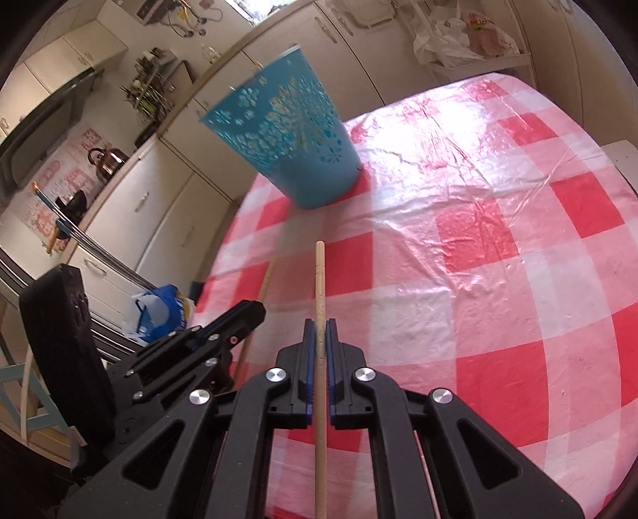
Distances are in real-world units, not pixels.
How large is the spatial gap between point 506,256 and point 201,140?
1.425 m

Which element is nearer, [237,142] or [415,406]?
[415,406]

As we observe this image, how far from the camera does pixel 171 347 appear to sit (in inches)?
5.51

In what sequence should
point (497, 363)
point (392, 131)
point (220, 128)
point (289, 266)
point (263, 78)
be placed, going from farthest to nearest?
1. point (392, 131)
2. point (289, 266)
3. point (220, 128)
4. point (263, 78)
5. point (497, 363)

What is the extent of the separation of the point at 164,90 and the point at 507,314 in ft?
6.486

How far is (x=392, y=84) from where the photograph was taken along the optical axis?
0.756m

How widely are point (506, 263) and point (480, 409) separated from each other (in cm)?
9.0

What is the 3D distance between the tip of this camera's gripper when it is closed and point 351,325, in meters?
0.044

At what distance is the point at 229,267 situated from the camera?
1.006 feet

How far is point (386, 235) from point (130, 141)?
2092 mm

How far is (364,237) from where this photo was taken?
20.7cm

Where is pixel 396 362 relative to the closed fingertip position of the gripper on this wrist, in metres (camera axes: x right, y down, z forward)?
(0.044, 0.021, 0.006)

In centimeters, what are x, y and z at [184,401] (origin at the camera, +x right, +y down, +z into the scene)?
(-4.4, 4.3, 6.2)

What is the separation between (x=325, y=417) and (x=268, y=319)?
0.127 meters

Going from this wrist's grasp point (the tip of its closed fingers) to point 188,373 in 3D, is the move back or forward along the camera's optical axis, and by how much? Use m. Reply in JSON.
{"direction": "back", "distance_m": 0.026}

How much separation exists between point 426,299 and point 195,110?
1.331m

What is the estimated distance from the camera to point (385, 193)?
0.222 m

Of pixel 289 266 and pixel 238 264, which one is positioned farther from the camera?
pixel 238 264

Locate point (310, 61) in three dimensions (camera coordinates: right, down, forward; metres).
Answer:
(-0.042, -0.819, 0.721)

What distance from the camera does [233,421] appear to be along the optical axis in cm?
5.6

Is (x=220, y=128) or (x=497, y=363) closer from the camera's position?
(x=497, y=363)

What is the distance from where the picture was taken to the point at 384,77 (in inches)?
28.89

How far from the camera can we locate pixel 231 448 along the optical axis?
4.7 cm

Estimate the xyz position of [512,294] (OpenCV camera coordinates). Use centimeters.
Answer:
(11.3, 1.6, 11.2)

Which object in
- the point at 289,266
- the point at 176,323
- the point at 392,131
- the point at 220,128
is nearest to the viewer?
the point at 220,128

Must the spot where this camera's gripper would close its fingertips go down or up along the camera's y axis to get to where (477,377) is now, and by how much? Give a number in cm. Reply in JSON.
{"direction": "down", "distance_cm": 2.2}

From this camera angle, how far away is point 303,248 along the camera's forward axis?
0.245 m
